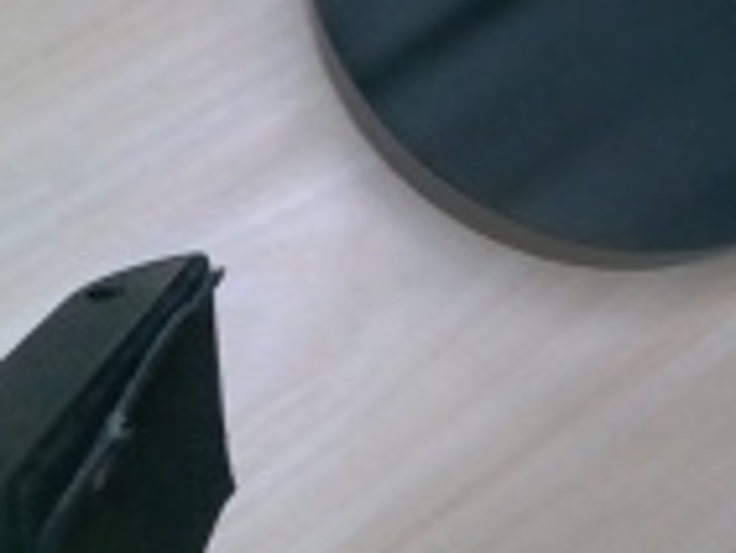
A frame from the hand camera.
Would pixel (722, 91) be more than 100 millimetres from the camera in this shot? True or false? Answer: true
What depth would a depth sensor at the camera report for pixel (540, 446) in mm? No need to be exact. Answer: 253 millimetres
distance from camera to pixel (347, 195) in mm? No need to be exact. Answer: 261 millimetres
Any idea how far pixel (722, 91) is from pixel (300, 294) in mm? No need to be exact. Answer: 112 millimetres
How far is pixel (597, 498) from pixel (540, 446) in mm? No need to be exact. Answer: 17 millimetres
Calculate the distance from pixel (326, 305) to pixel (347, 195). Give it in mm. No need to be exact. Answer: 26 millimetres
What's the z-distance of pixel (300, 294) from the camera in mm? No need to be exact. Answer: 258 millimetres
